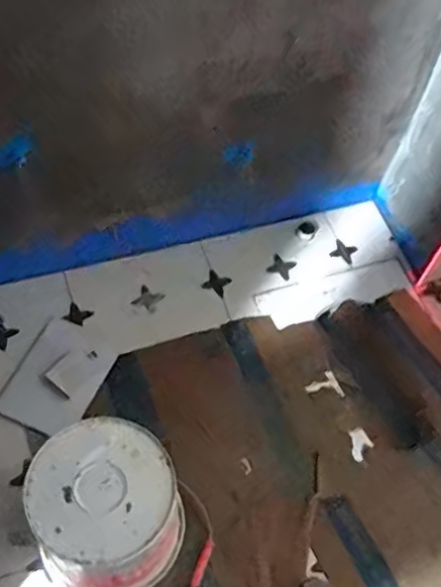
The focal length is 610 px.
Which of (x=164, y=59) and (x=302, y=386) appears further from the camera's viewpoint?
(x=302, y=386)

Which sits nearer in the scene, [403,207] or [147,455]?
[147,455]

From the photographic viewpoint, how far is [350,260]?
1813 millimetres

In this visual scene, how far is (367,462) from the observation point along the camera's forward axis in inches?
59.61

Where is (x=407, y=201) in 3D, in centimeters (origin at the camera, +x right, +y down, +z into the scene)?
(55.0, -26.3, 183.2)

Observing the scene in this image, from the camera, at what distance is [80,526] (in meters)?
1.03

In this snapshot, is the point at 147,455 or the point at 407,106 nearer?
the point at 147,455

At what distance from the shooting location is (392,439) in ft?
5.14

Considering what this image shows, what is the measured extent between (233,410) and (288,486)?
23.9cm

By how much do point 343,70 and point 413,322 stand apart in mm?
705

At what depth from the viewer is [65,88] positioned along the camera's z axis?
130.1 cm

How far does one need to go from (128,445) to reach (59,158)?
2.323 feet

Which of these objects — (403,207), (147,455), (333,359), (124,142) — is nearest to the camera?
(147,455)

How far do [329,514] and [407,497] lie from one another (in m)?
0.21

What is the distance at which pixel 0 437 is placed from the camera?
1.47 m

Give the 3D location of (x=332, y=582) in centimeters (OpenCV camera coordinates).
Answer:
(25.4, 65.4, 131.2)

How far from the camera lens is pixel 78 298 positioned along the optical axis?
1.66 m

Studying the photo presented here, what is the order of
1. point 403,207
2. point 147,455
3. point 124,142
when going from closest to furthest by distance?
point 147,455, point 124,142, point 403,207

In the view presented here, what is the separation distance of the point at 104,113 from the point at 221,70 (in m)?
0.27

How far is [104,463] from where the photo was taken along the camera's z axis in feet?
3.61

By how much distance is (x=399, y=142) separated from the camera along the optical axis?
169.2 centimetres

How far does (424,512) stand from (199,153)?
1.05 meters

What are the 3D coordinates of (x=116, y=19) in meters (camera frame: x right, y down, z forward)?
(-0.196, -0.508, 1.201)
